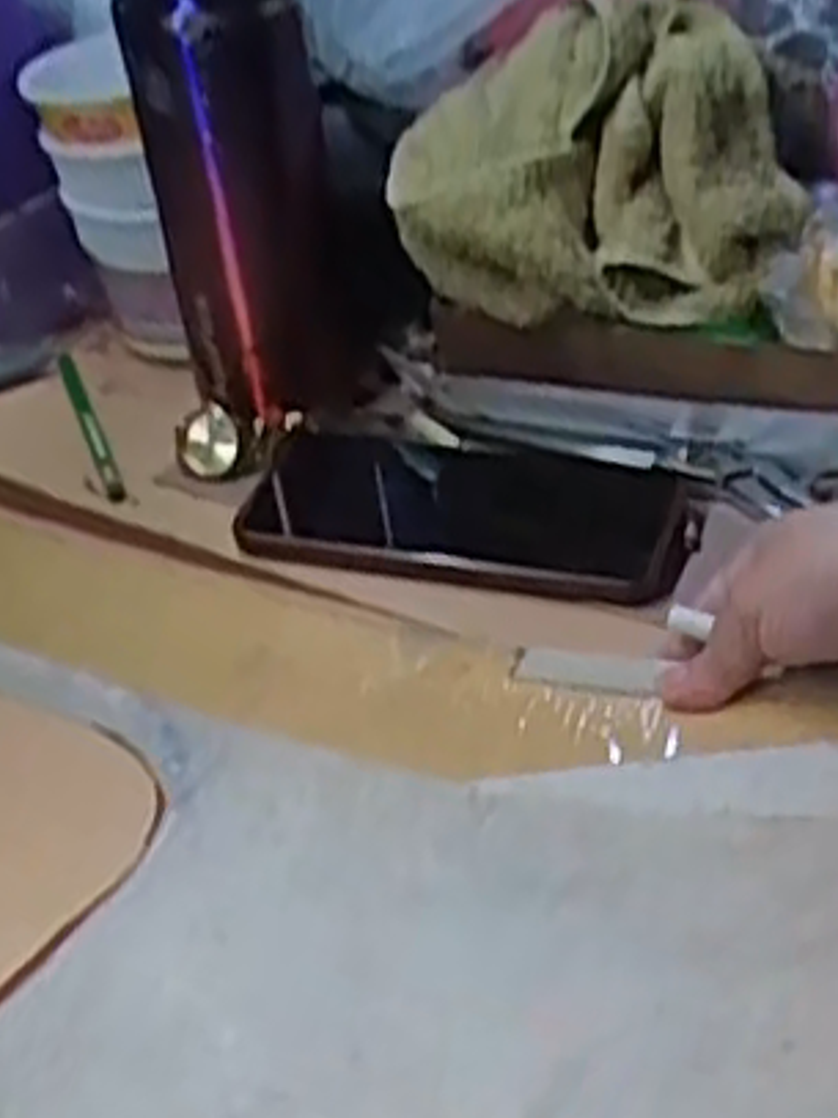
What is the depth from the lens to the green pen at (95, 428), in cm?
68.3
